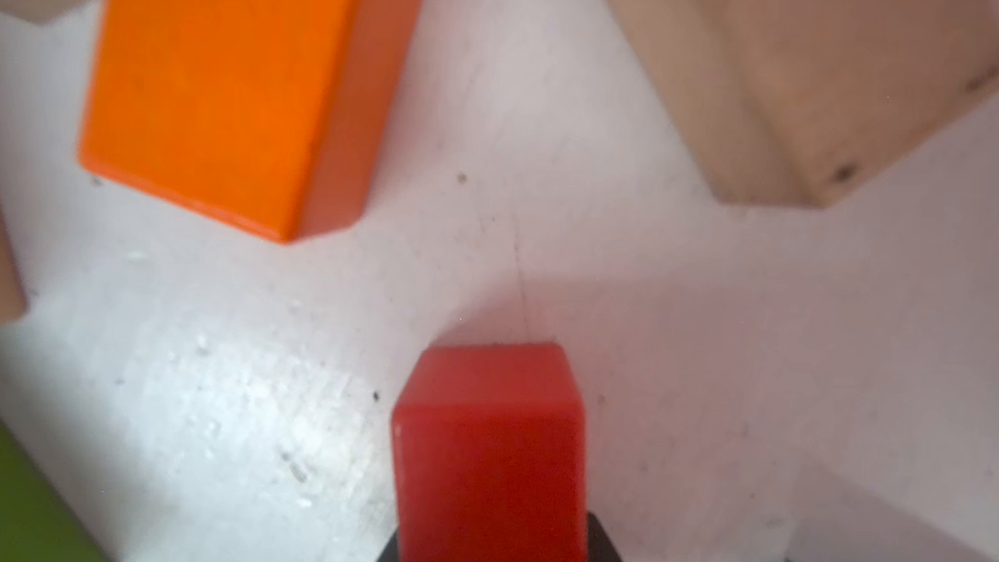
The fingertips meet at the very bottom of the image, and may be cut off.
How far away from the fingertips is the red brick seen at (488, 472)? 1.6 in
